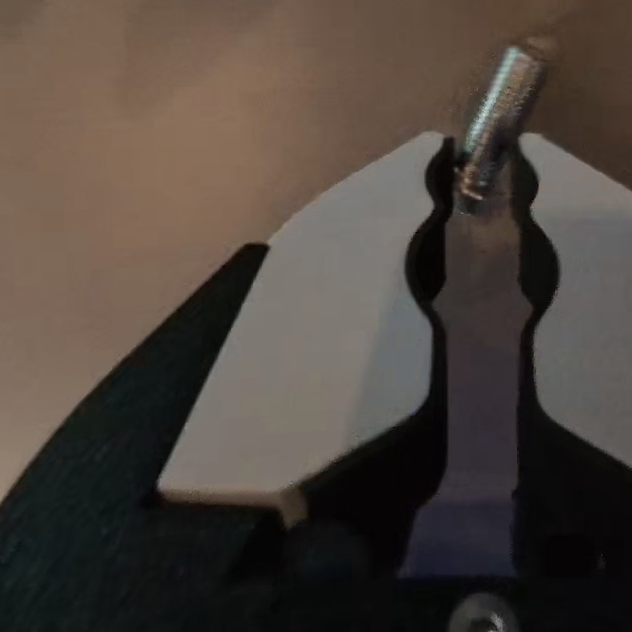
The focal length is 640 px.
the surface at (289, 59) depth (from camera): 5.9 inches
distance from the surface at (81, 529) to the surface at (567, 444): 1.9 inches
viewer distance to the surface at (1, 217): 8.5 inches
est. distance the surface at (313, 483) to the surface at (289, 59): 4.3 inches
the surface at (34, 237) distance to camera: 8.5 inches
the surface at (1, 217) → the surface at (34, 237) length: 0.4 inches
